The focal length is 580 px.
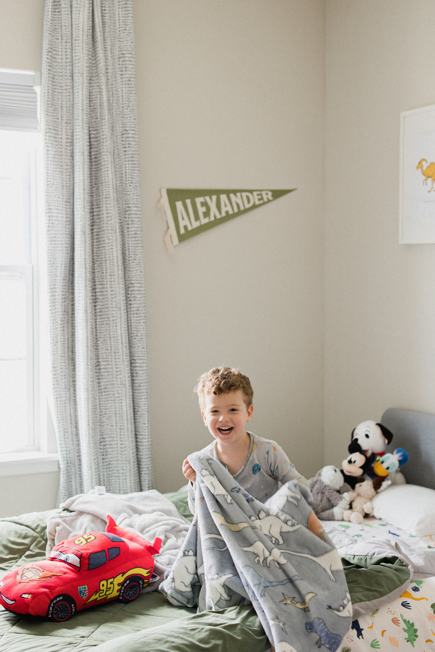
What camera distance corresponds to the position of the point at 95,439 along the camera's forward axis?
253 centimetres

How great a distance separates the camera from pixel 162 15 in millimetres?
2764

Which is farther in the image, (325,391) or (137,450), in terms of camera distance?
(325,391)

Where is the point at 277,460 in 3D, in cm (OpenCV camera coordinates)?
(18, 40, 170)

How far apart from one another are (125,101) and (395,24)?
135 cm

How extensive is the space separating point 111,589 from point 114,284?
4.48 feet

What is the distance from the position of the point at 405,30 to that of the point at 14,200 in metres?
2.00

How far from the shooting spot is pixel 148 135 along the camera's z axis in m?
2.77

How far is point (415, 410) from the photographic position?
8.90 ft

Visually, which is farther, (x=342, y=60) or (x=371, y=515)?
(x=342, y=60)

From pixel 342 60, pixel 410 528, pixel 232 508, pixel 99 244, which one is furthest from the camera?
pixel 342 60

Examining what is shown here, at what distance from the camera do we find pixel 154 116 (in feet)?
9.09

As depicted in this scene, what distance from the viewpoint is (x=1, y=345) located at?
8.87ft

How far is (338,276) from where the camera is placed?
3.20 meters

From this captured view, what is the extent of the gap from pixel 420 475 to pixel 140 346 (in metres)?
1.36

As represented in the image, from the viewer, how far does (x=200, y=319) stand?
293cm

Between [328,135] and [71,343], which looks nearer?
[71,343]

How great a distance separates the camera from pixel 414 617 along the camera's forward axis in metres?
1.54

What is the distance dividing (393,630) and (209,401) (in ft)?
2.50

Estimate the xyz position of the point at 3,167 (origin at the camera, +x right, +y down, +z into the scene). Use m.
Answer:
(-1.00, -0.74, 2.69)

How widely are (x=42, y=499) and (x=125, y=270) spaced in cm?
110

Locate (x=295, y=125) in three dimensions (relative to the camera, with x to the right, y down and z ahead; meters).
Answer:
(0.43, -1.10, 3.17)

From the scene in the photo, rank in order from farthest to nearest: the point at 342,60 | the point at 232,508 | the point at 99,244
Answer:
the point at 342,60 > the point at 99,244 > the point at 232,508
